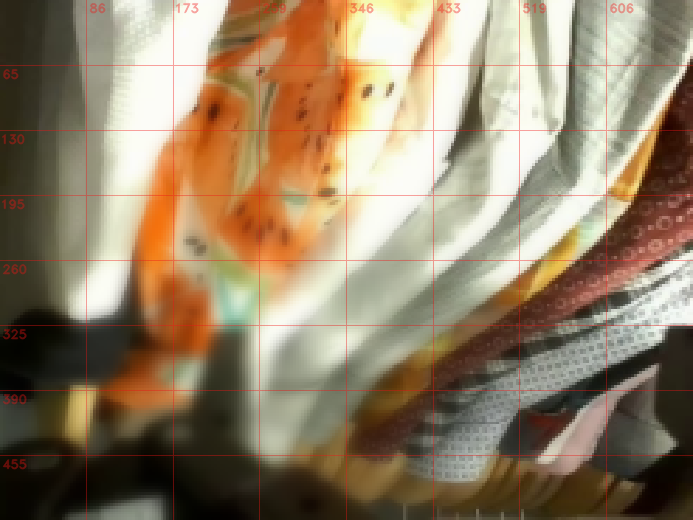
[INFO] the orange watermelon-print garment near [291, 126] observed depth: 29.3 cm
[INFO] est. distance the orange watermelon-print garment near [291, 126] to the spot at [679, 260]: 17.4 cm
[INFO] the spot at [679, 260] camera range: 32.9 cm
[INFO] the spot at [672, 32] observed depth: 25.7 cm
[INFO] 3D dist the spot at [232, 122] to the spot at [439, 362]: 14.7 cm
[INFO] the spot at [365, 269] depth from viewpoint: 31.7 cm
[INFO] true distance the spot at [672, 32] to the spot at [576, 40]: 3.1 cm
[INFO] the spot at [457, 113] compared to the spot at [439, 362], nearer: the spot at [457, 113]
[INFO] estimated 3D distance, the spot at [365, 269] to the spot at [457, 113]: 7.6 cm
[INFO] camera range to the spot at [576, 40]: 27.3 cm
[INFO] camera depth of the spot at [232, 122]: 31.0 cm
